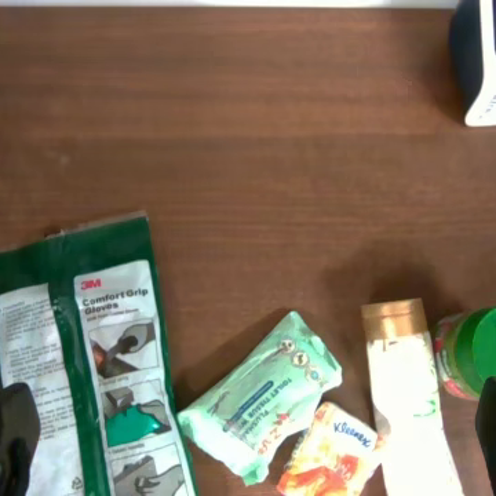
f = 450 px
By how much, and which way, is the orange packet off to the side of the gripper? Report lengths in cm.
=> Right by 5.6 centimetres.
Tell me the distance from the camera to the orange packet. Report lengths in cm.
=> 32.9 centimetres.
